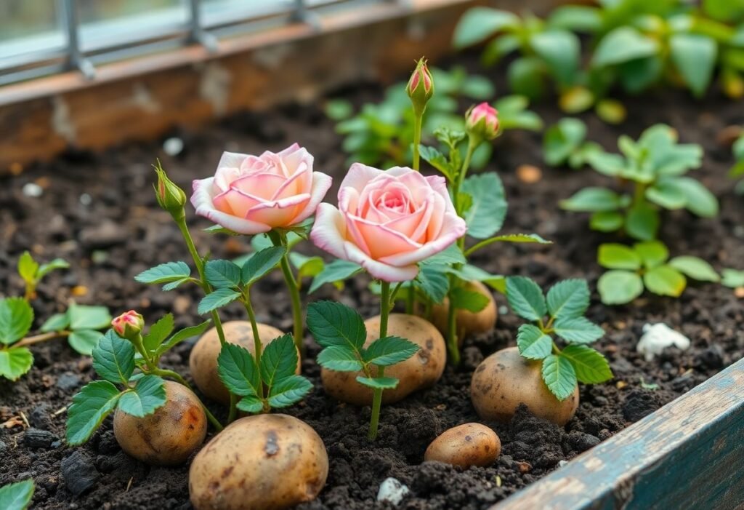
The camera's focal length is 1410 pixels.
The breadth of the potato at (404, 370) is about 54 millimeters.
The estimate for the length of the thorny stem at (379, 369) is 94 millimeters.
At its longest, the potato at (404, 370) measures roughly 80 millimeters.
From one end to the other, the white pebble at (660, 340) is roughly 38 millimeters.
